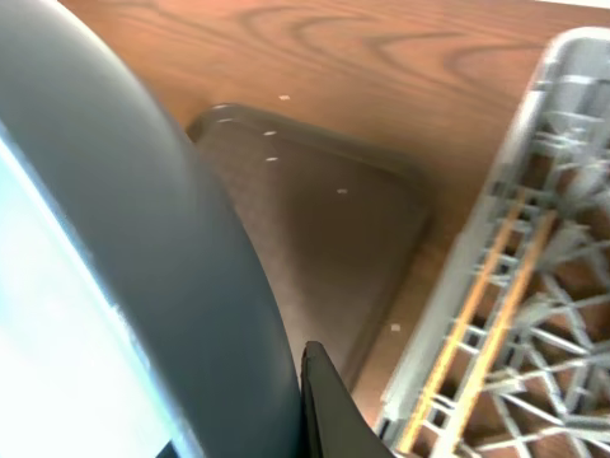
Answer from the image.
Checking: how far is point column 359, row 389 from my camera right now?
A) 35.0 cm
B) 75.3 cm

A

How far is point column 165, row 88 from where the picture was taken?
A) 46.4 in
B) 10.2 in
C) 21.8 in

C

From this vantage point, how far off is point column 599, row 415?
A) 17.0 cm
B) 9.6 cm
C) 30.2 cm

C

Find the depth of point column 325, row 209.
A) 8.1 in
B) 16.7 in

B

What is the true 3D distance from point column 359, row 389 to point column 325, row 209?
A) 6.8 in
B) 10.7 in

A

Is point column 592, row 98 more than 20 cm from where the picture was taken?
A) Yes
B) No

A

